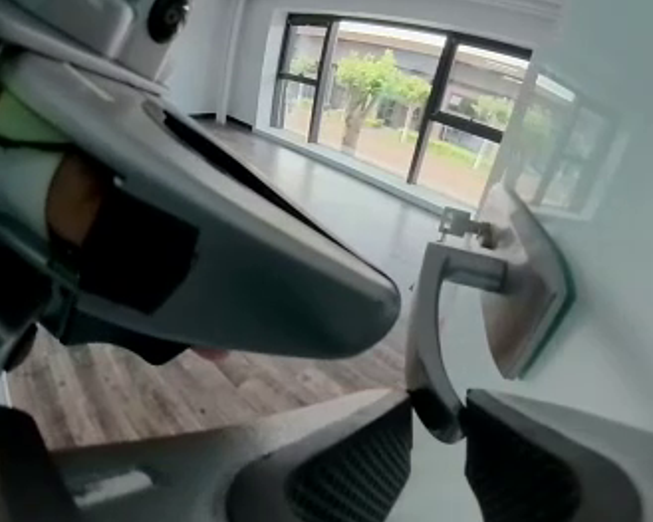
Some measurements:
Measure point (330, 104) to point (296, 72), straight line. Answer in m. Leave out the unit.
0.75
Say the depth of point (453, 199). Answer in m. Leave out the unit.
2.83
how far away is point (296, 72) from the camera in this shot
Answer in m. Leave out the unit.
3.76
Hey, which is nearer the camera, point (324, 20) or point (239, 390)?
point (239, 390)
